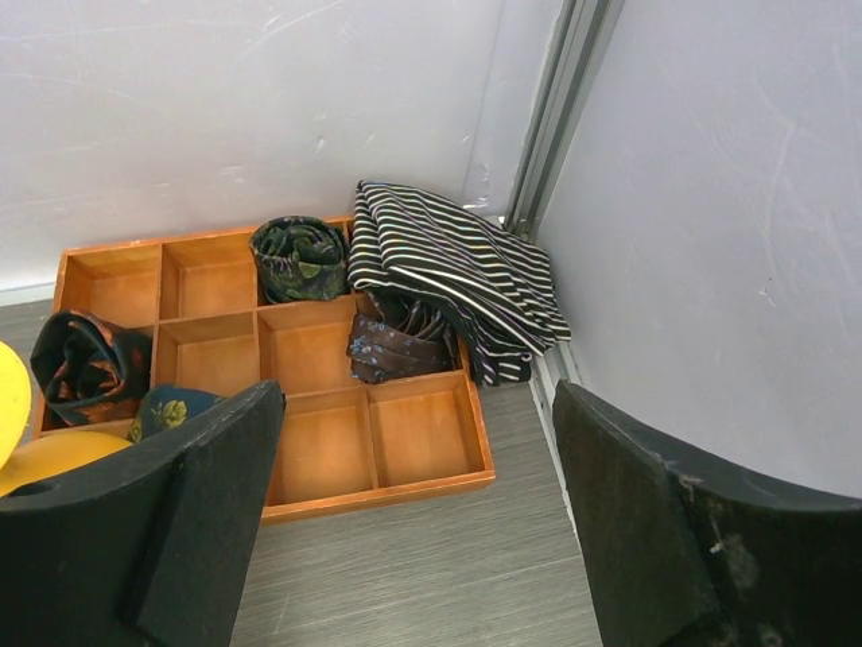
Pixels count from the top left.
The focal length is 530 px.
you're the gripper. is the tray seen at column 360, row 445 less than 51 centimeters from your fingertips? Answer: yes
